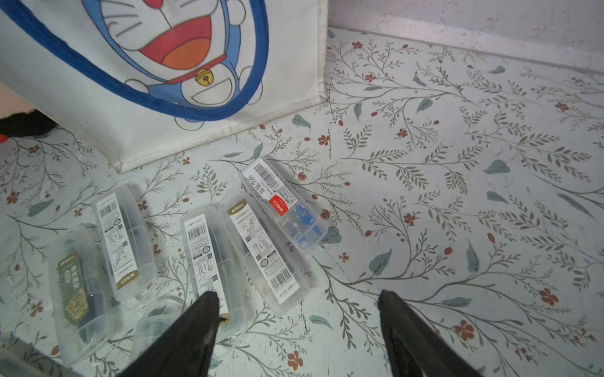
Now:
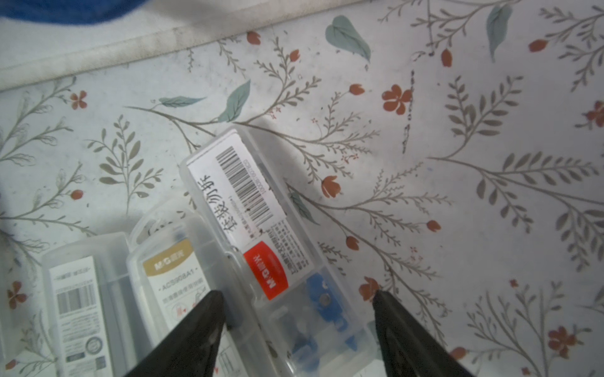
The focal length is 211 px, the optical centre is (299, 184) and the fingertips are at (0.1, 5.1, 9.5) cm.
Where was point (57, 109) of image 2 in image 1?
[176, 166]
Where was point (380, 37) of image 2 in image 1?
[313, 119]
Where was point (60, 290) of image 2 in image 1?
[189, 230]
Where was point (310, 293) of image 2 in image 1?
[297, 211]
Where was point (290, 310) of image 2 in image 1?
[290, 219]
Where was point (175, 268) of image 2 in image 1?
[240, 210]
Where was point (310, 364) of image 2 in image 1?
[301, 241]
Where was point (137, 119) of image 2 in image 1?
[213, 164]
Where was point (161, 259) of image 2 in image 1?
[234, 208]
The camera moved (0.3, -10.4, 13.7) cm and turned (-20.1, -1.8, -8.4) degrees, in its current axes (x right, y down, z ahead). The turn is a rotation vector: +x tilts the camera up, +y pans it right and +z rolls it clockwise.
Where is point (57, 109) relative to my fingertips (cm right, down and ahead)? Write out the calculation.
Same point in image 1: (176, 166)
Lens distortion: small
With the camera's turn undone = (176, 166) rotated by (20.1, 1.8, 8.4) degrees = (181, 67)
Shift in x = 181 - 57 = 124 px
Pixels from centre = 181 - 299 = -118 px
Depth = (focal length * move right - pixels from centre * move ahead) / shift = (211 * 0.3 - (-118) * 13.7) / 124 = (63.3 - (-1616.6)) / 124 = 1679.9 / 124 = 13.5 cm
Right of the camera: about -15.5 cm
Down from the camera: about -4.5 cm
From the fingertips = (right, down, depth) - fingertips = (-15.5, -4.5, 13.5) - (0.1, 5.1, 9.5) = (-15.6, -9.6, 4.0) cm
If I closed now, would that point be between the fingertips? no
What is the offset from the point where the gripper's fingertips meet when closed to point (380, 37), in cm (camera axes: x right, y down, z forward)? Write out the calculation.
Same point in image 1: (313, 119)
Lens distortion: small
With the camera's turn undone = (313, 119) rotated by (20.1, 1.8, 8.4) degrees = (341, 28)
Shift in x = 341 - 380 = -39 px
Pixels from centre = 341 - 299 = 42 px
Depth = (focal length * move right - pixels from centre * move ahead) / shift = (211 * 0.3 - 42 * 13.7) / (-39) = (63.3 - 575.4) / (-39) = -512.1 / (-39) = 13.1 cm
Right of the camera: about 5.0 cm
Down from the camera: about -8.5 cm
From the fingertips = (right, down, depth) - fingertips = (5.0, -8.5, 13.1) - (0.1, 5.1, 9.5) = (4.9, -13.6, 3.6) cm
If I closed now, would that point be between the fingertips? no
